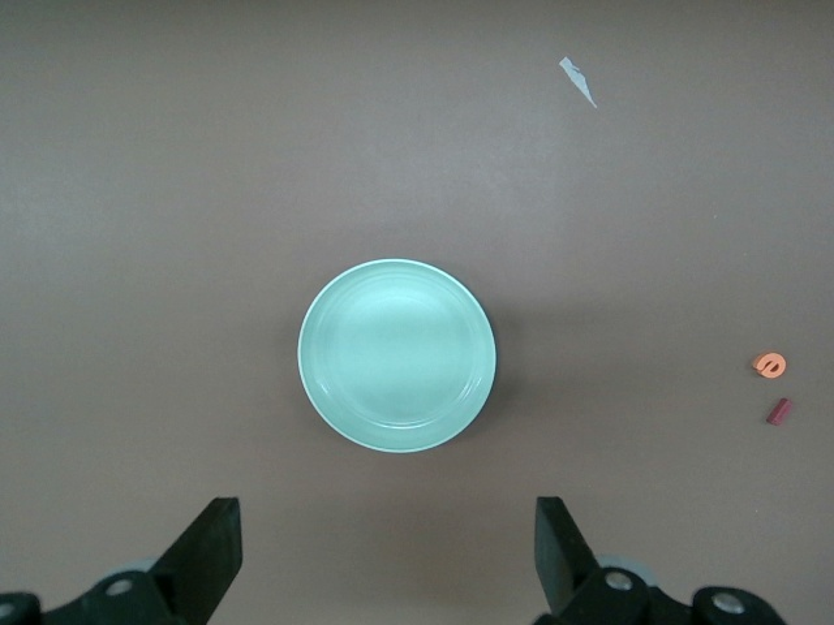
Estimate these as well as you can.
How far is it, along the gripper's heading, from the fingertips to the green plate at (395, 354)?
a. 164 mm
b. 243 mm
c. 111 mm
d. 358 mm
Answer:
d
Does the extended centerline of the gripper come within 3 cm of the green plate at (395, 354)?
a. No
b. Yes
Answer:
b
